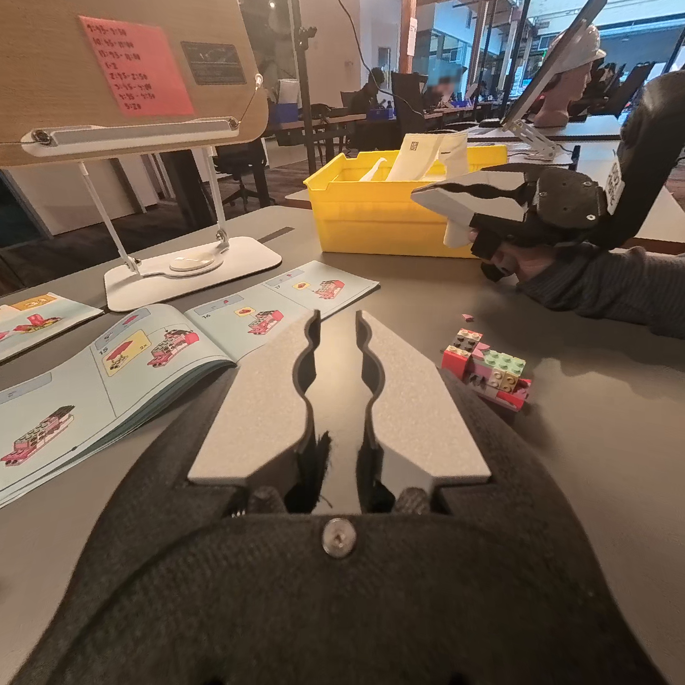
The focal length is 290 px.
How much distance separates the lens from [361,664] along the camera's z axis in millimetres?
38

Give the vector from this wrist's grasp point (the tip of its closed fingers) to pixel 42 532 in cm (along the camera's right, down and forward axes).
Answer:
(-16.5, 12.0, 0.6)

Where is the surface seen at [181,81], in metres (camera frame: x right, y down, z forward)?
(-0.187, -0.303, 0.334)

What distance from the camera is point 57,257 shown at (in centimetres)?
247.8

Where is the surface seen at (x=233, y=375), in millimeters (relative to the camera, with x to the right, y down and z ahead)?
(-35, 10, 92)

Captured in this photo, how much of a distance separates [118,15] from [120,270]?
28.2 centimetres

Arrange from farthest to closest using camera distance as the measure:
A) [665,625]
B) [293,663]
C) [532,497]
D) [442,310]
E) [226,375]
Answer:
1. [442,310]
2. [665,625]
3. [226,375]
4. [532,497]
5. [293,663]

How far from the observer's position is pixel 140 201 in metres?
3.398

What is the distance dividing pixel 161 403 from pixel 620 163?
389 millimetres

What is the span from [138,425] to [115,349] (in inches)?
3.58

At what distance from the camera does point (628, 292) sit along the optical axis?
0.852ft

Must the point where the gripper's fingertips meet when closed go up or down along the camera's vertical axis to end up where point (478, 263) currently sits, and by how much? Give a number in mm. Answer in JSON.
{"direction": "up", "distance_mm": 93}

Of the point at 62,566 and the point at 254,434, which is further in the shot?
the point at 62,566

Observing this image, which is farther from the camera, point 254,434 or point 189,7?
point 189,7

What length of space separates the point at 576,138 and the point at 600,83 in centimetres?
229.6

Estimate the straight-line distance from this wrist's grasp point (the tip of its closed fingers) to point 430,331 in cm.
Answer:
15.7

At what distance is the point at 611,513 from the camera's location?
152 mm

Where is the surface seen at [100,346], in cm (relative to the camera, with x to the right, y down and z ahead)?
(-22.5, 0.4, 26.7)

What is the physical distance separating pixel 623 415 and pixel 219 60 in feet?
1.810

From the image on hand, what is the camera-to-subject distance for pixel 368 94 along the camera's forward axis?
3.471 meters

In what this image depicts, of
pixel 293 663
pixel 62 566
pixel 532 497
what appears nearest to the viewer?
pixel 293 663

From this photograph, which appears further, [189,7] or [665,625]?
[189,7]

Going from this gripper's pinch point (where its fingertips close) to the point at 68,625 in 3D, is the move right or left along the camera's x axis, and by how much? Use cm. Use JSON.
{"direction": "left", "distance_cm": 4.1}

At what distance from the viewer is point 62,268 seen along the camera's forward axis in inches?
89.57

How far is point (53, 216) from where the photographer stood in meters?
2.885

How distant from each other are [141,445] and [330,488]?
13.5 cm

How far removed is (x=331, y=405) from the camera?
0.217 meters
